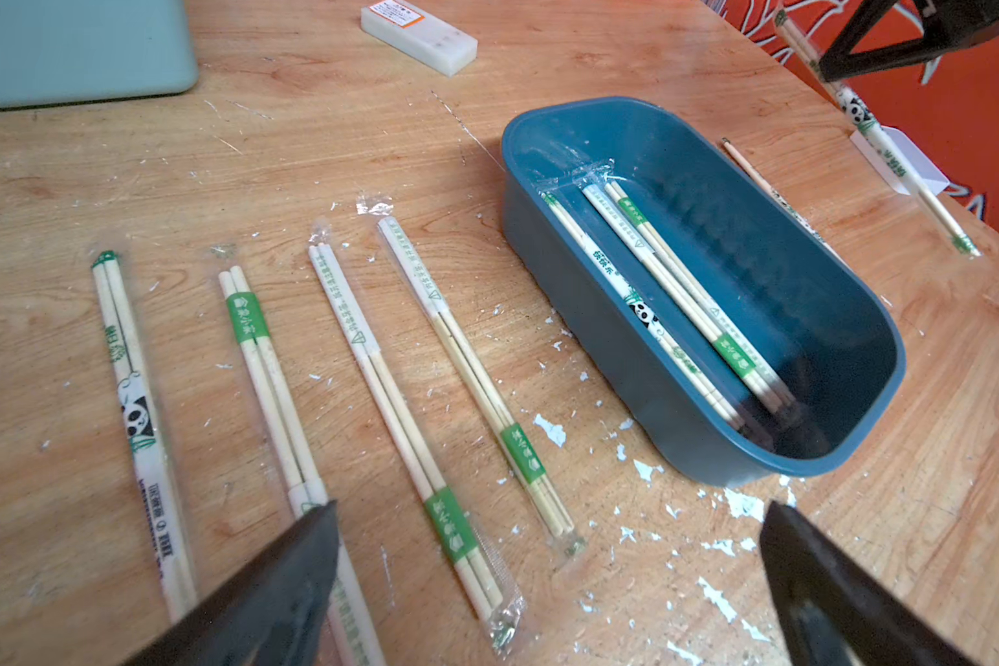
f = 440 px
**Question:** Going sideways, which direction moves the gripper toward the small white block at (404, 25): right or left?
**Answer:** Left.

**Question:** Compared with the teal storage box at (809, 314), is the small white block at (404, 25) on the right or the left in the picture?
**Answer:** Left.

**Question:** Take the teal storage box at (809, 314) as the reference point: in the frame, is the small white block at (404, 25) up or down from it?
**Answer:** Up.

